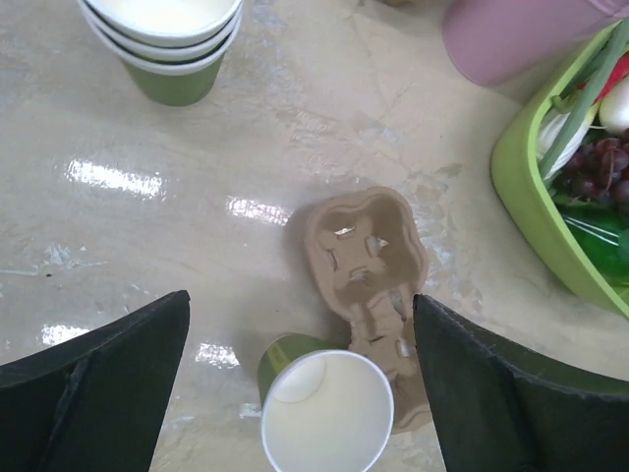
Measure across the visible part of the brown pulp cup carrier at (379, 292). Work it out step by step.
Real span ≈ 21.3 cm
Edges: (344, 194), (426, 422)
Apparent span = √((426 − 344)² + (422 − 194)²) = 242 px
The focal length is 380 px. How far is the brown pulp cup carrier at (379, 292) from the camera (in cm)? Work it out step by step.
Distance = focal length × real span ÷ apparent span = 380 × 21.3 ÷ 242 = 33.4 cm
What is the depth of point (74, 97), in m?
0.296
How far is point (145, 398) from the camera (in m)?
0.110
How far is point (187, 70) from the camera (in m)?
0.223
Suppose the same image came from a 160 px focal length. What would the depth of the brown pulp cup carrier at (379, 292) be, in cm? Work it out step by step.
Distance = focal length × real span ÷ apparent span = 160 × 21.3 ÷ 242 = 14.1 cm
